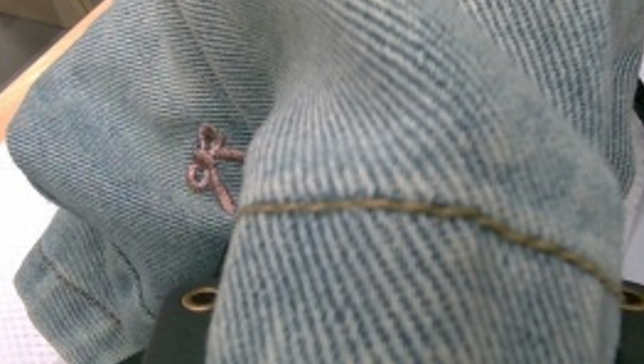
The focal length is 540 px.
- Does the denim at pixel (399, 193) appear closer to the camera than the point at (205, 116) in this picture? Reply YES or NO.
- YES
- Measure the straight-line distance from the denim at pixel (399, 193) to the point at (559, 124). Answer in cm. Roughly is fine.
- 2 centimetres
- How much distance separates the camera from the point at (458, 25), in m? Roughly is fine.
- 0.06 metres
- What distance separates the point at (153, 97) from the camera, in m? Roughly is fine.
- 0.10 metres
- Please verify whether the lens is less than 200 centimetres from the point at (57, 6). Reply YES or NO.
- YES
